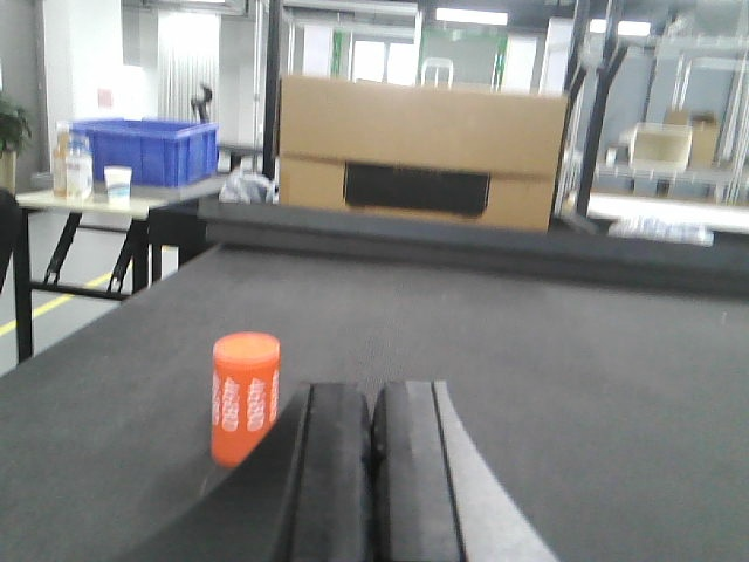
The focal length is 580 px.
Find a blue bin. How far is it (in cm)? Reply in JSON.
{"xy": [145, 150], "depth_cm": 150.9}
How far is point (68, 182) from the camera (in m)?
1.50
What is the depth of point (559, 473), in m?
0.41
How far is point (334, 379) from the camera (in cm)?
51.8
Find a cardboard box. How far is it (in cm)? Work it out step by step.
Pixel: (421, 150)
Endpoints: (414, 215), (424, 88)
Apparent size = sqrt((424 - 414)^2 + (215 - 88)^2) = 127 px
Actual size: about 20.8 cm
Distance = focal length * actual size / apparent size = 580 * 20.8 / 127 = 95.0 cm
